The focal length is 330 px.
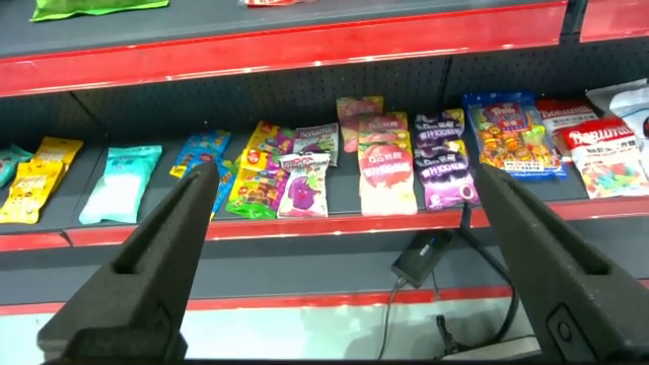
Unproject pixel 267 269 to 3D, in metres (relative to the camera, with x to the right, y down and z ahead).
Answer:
(-0.179, 0.239, 1.015)

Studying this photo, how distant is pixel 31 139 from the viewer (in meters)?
0.863

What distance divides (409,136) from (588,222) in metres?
0.707

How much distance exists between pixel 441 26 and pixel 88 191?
2.637ft

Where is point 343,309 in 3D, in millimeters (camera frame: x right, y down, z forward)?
(51, 353, 987)

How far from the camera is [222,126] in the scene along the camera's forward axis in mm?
840

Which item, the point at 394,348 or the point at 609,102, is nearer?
the point at 609,102

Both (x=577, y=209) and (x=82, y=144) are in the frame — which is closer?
(x=577, y=209)

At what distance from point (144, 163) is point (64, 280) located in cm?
64.6

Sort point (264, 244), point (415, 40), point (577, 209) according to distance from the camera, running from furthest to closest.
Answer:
point (264, 244), point (577, 209), point (415, 40)

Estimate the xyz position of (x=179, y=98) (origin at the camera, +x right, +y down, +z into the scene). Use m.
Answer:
(-0.344, -0.216, 0.779)

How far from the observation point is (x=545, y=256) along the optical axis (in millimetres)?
87

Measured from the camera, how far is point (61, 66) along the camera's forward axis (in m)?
0.366

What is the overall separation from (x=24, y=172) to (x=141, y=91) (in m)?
0.335

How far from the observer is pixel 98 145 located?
2.687ft

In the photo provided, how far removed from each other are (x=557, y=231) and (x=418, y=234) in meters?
0.952

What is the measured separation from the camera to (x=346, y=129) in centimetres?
78.8

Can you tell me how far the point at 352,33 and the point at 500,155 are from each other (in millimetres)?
481

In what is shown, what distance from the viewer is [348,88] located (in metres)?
0.768

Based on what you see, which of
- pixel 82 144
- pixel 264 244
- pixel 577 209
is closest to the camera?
pixel 577 209

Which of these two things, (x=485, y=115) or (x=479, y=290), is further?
(x=479, y=290)

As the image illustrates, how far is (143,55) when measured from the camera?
355 millimetres

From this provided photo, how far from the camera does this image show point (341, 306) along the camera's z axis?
3.257 feet
